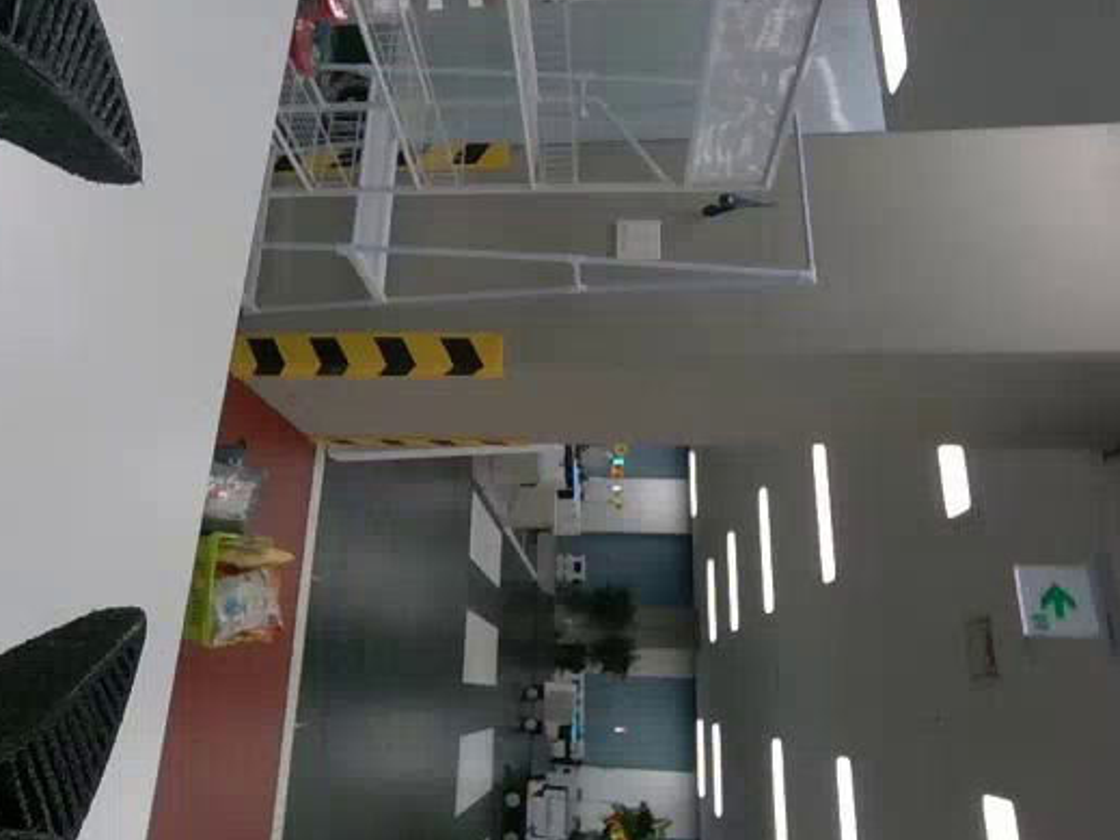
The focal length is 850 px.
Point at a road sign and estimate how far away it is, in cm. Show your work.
Pixel: (1056, 592)
Edge pixels: (1019, 602), (1095, 602)
Apparent size = 1095 - 1019 = 76 px
Physical size ≈ 23.1 cm
Distance = focal length · physical size / apparent size = 850 · 23.1 / 76 = 258.4 cm
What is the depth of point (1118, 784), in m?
2.698
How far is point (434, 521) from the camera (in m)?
5.347
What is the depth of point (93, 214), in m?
0.465
